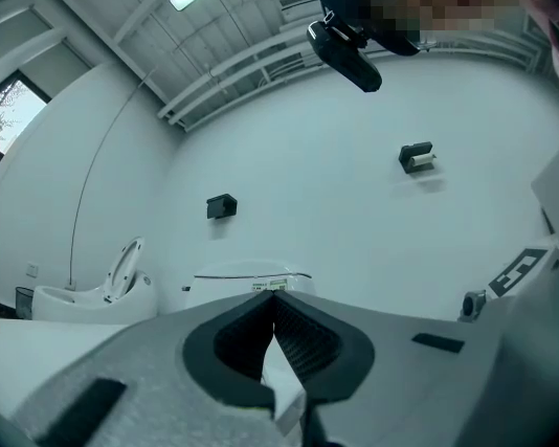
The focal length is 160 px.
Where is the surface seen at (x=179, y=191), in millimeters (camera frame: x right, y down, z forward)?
(-951, -302, 1320)

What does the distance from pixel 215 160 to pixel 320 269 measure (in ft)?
4.023

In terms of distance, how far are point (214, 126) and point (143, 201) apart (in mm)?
1179

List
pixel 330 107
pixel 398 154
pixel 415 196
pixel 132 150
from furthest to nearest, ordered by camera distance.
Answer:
1. pixel 132 150
2. pixel 330 107
3. pixel 398 154
4. pixel 415 196

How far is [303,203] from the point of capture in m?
0.796

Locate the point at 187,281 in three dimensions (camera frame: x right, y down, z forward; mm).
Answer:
(-575, 374, 887)

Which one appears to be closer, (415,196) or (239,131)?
(415,196)

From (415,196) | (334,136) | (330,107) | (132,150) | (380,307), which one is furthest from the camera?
(132,150)

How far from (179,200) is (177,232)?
1.119 ft

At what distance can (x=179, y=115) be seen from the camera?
5.093ft

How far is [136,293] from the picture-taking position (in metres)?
0.569

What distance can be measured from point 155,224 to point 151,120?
1.380 m

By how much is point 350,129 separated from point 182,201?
141.2cm

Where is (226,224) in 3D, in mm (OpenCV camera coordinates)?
(-324, 8, 937)

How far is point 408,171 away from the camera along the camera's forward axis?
24.92 inches

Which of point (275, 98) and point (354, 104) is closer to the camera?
point (354, 104)

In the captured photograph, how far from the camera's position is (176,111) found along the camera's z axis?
1646mm

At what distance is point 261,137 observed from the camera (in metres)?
1.145

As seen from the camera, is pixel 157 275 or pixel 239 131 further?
pixel 239 131

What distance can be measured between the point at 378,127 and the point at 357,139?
0.595 feet

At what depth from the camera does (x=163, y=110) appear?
1.427m

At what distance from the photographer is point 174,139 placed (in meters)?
1.751

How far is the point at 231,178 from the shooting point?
3.550 feet
